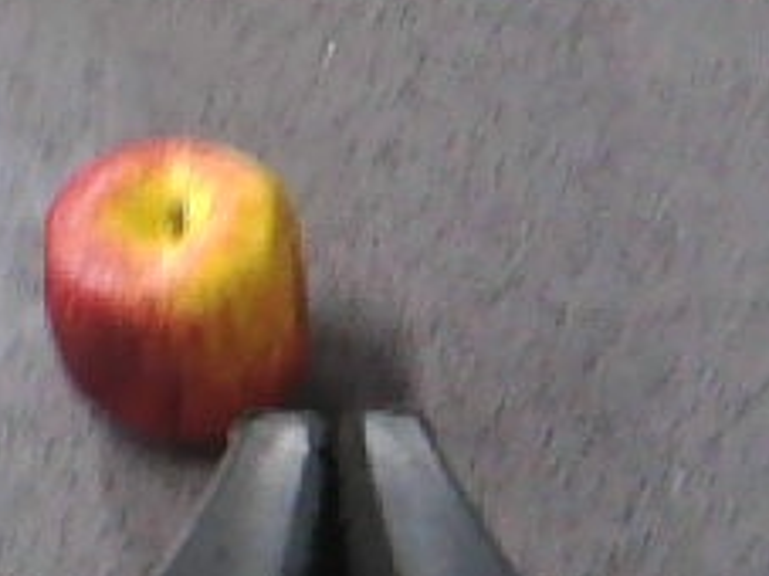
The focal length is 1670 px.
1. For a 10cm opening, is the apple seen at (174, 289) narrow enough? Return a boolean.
True
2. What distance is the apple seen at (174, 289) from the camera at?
Approx. 40.6cm
